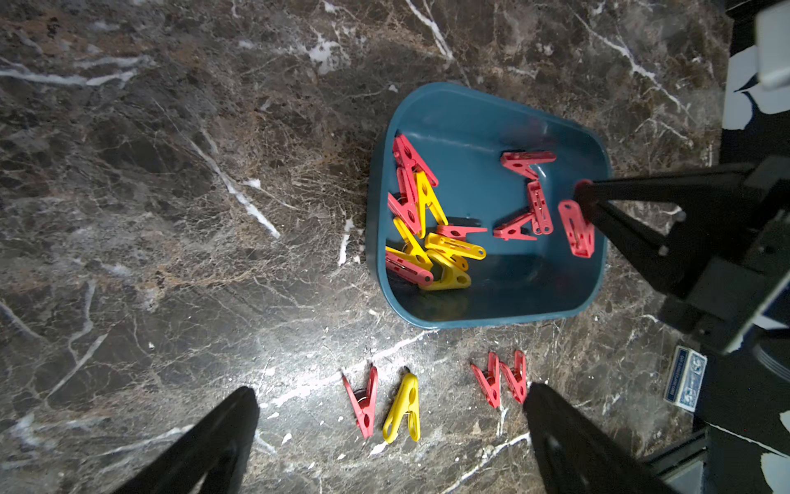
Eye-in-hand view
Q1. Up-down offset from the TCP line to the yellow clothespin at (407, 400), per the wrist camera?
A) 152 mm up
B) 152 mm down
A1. B

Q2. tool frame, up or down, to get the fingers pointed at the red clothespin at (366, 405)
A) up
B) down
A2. B

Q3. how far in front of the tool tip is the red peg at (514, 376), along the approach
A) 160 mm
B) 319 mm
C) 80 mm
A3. A

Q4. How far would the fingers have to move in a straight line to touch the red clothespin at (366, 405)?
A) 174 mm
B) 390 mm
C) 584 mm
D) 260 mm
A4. A

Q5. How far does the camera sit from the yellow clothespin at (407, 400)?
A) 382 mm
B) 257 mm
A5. B

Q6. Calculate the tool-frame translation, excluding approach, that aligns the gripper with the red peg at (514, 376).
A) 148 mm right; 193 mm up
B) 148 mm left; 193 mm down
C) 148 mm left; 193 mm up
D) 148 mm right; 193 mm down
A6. D

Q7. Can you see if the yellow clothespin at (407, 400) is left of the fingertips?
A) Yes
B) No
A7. B

